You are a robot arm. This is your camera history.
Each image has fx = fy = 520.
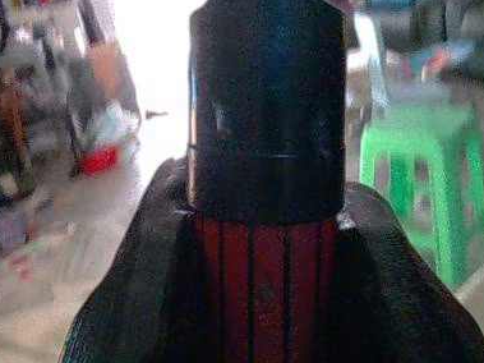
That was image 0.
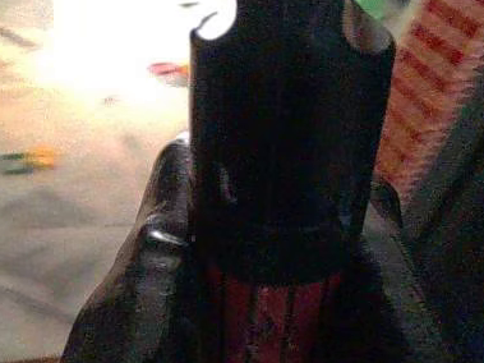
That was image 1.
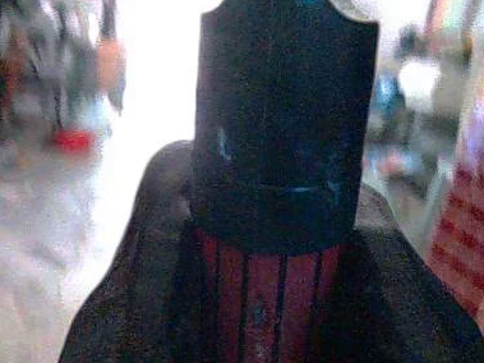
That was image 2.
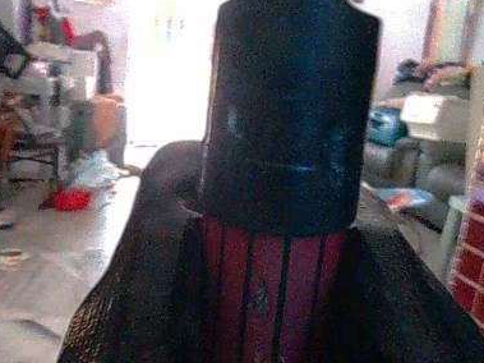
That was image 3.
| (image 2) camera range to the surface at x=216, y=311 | 7 cm |
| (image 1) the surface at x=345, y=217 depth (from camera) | 6 cm |
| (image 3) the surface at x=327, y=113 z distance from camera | 6 cm |
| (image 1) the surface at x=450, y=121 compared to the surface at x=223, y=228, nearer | The surface at x=223, y=228 |
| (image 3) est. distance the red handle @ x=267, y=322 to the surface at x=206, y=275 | 1 cm |
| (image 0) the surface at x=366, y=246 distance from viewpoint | 7 cm |
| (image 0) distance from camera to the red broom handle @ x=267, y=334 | 7 cm |
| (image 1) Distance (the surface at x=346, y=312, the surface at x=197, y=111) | 3 cm |
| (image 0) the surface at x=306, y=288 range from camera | 7 cm |
